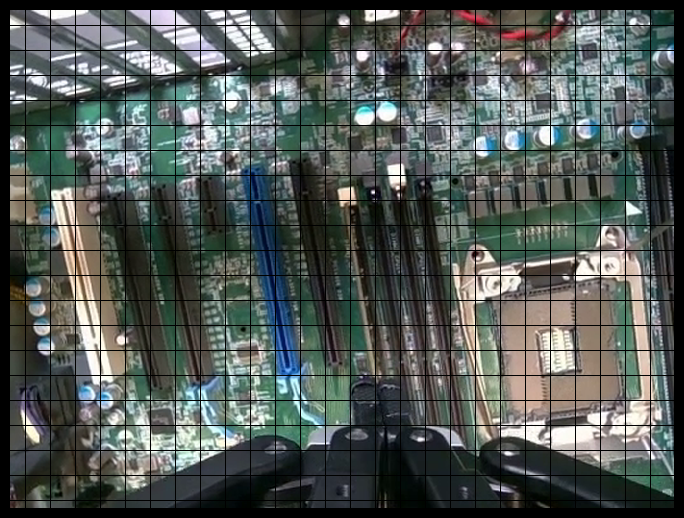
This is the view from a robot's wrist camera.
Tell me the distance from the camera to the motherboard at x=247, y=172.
The motherboard at x=247, y=172 sits about 20.9 cm away.
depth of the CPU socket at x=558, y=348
Looks like 21.7 cm.
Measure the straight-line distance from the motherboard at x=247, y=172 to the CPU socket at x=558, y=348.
Approximately 15.3 cm.
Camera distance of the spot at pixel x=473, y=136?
Somewhere near 21.0 cm.
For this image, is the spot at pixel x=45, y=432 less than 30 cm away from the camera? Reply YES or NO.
YES.
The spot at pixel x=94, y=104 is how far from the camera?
About 21.8 cm from the camera.
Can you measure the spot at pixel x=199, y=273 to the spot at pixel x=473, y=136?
Just about 13.3 cm.
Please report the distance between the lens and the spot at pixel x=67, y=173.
22.2 cm or so.
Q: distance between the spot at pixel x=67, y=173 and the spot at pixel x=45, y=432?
Roughly 11.0 cm.
